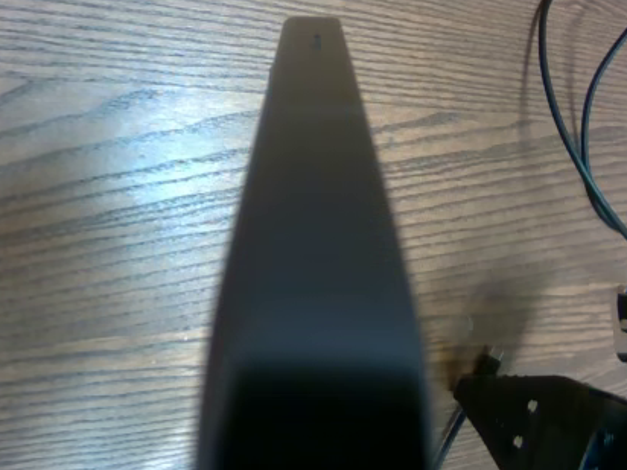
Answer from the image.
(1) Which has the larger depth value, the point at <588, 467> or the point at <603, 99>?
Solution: point at <603, 99>
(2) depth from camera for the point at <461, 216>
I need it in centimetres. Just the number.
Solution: 32.9
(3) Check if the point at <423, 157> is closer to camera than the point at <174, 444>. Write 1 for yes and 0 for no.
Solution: 0
